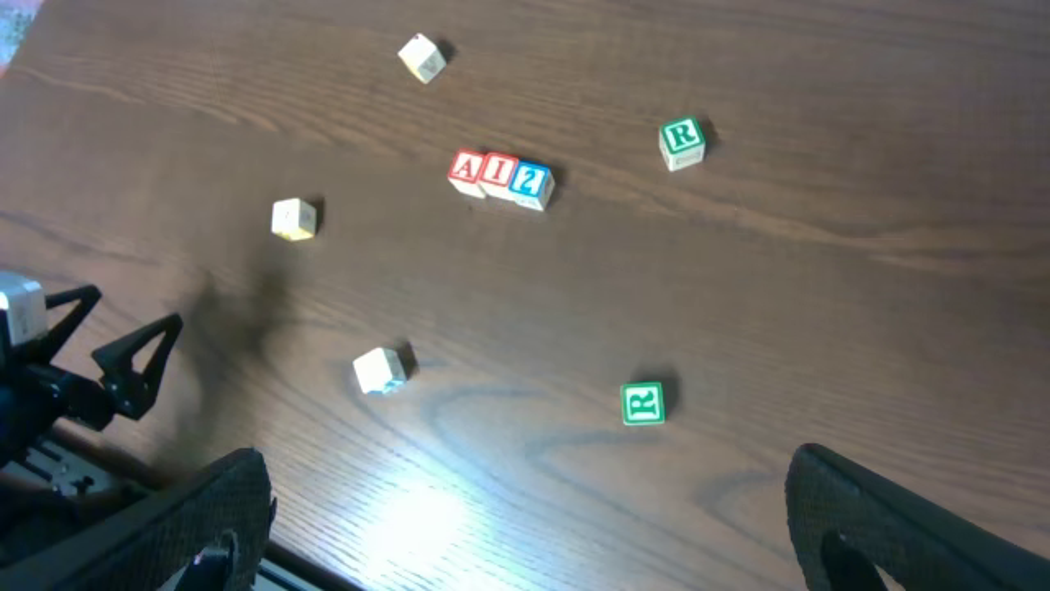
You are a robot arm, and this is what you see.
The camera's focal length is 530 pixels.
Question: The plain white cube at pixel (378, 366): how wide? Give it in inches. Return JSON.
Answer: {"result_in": 1.5}

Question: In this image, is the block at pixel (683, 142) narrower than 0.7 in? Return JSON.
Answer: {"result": false}

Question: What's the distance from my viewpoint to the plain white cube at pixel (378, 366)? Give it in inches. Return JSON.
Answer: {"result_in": 18.1}

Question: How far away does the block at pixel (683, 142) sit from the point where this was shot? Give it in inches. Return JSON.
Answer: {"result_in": 17.3}

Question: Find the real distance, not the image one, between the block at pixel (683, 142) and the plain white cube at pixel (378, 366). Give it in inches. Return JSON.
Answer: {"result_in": 12.6}

